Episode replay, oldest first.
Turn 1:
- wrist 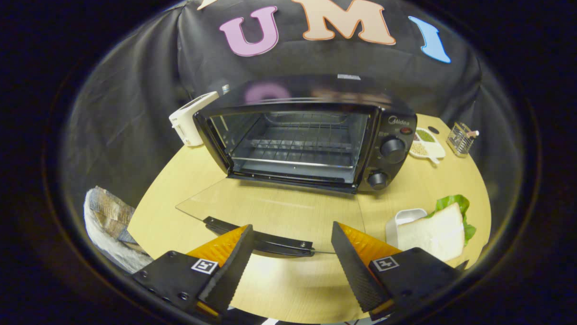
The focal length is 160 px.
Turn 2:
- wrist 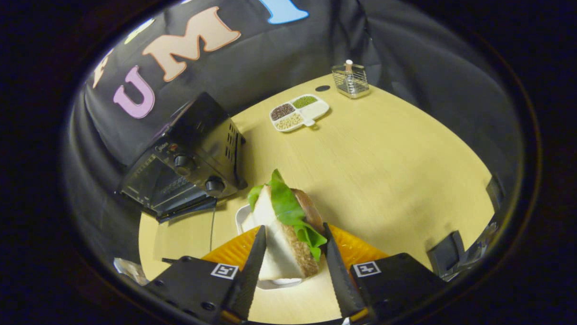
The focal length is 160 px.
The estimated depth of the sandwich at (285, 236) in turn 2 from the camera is 11.9 centimetres.
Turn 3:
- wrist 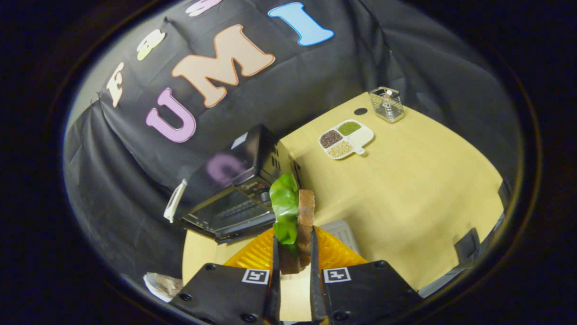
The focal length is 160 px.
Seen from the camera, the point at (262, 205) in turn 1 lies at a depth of 29.3 centimetres.
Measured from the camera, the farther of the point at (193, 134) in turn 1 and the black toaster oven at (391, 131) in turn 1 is the point at (193, 134) in turn 1.
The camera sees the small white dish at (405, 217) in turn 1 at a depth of 20.3 centimetres.
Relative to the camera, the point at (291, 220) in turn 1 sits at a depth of 26.1 centimetres.
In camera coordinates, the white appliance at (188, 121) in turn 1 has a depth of 43.0 centimetres.
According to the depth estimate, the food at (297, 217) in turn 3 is 13.2 centimetres from the camera.
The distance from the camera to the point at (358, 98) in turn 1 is 16.7 centimetres.
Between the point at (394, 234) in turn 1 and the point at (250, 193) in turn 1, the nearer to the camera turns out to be the point at (394, 234) in turn 1.
